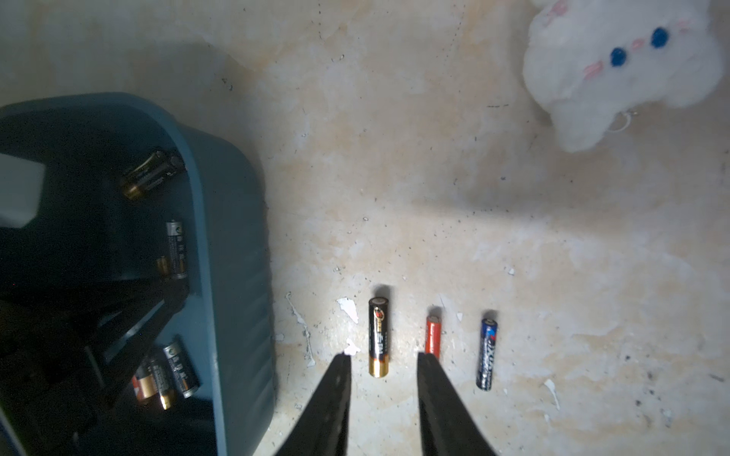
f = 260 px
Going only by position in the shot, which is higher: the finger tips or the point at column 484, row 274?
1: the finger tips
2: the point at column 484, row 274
2
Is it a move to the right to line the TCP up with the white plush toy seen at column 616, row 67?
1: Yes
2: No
1
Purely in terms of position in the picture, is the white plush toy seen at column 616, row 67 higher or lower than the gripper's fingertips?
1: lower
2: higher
2
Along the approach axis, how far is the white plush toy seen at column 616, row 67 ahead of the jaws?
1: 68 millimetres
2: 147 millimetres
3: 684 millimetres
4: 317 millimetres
1
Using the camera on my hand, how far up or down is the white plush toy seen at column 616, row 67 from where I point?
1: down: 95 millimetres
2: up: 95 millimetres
2
